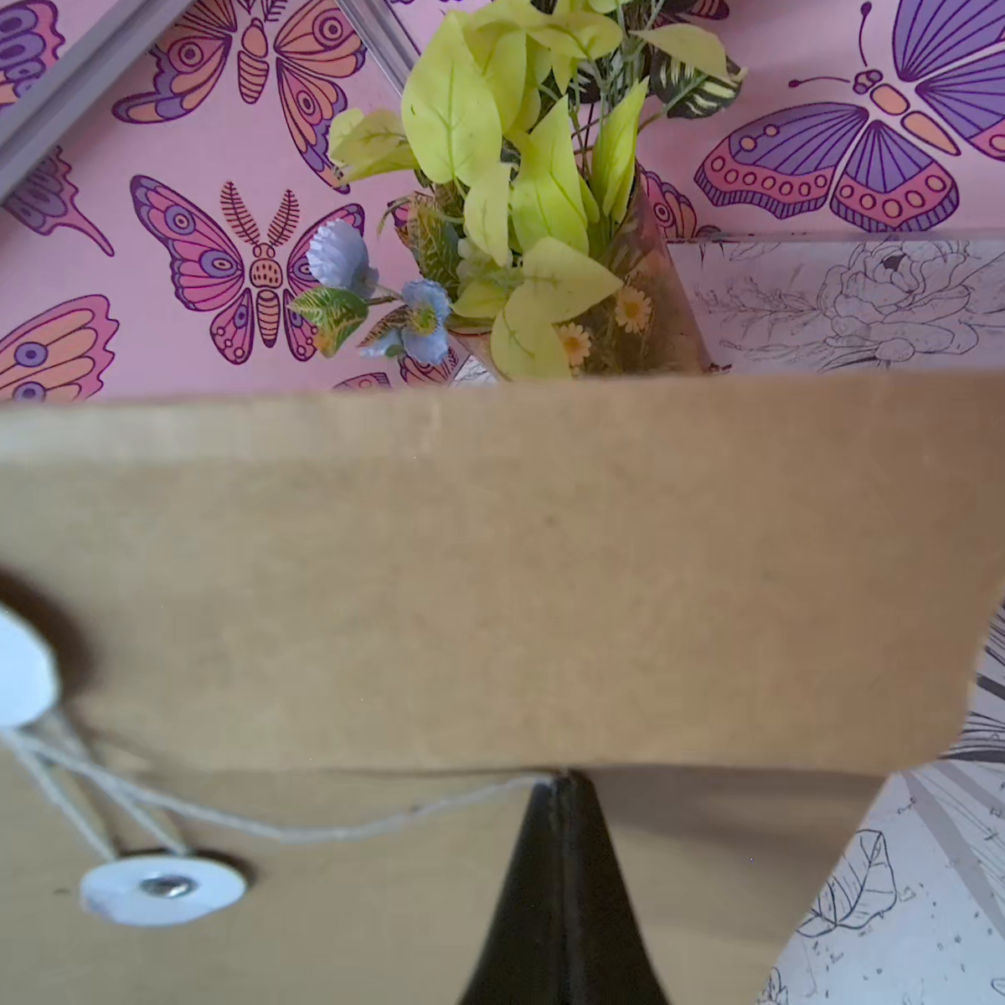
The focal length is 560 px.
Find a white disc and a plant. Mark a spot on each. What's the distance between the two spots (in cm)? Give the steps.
White disc: pixel (147, 891), depth ≈ 11.0 cm
Plant: pixel (516, 127), depth ≈ 33.2 cm
Difference across the image ≈ 27.7 cm
Depth difference = 33.2 − 11.0 = 22.2 cm
Straight-line distance = √(difference across the image² + depth difference²) = √(27.7² + 22.2²) = 35.5 cm
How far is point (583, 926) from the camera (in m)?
0.064
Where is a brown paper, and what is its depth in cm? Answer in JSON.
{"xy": [739, 553], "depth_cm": 6.2}
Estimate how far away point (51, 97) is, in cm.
43.7
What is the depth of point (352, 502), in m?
0.058
